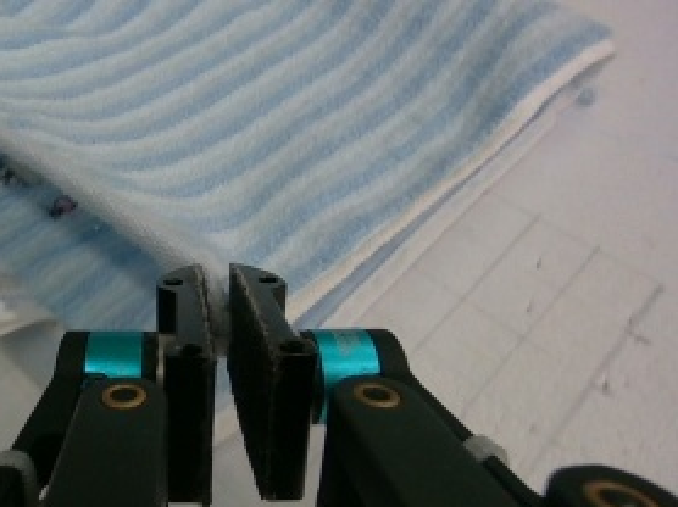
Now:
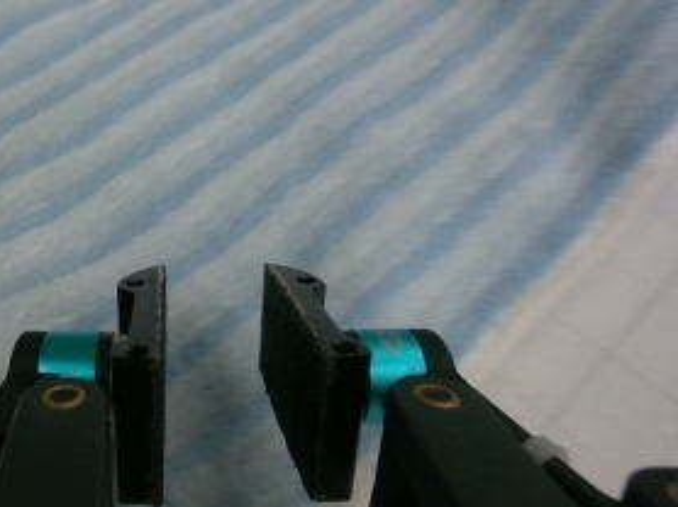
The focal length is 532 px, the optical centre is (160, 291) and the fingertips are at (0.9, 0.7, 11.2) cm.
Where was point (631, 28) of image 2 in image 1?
[502, 37]
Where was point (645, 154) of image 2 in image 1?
[508, 112]
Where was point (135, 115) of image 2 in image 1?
[132, 113]
